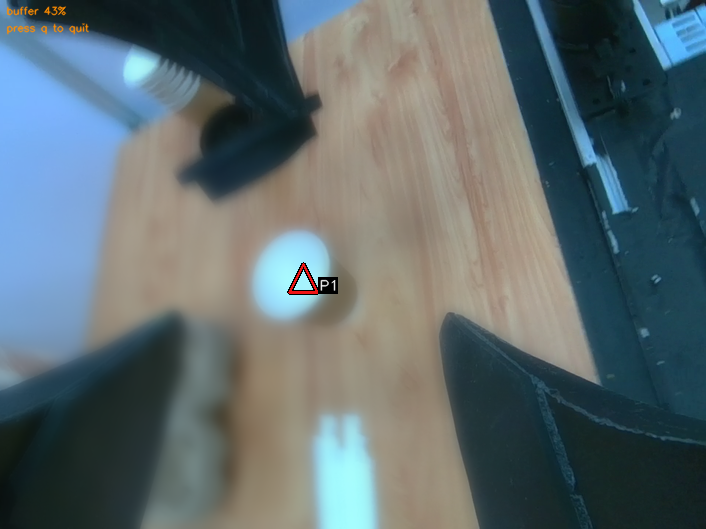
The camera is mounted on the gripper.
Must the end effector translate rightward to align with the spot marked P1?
No.
